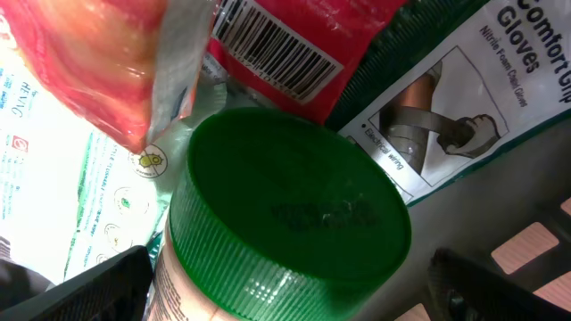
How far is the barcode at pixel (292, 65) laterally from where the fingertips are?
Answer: 0.2 centimeters right
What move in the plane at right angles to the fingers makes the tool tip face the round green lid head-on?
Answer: 0.2 centimeters right, then 3.1 centimeters up
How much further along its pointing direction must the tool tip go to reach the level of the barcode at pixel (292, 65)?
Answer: around 1.7 centimeters
